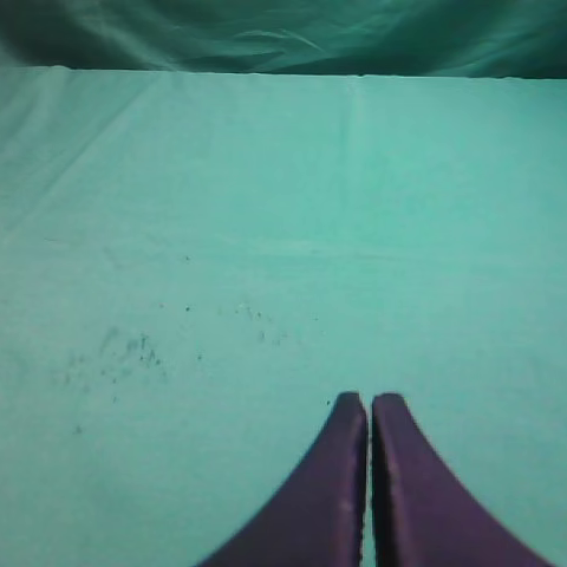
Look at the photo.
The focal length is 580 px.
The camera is 9.3 inches above the table.
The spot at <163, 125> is 0.0 inches above the table.
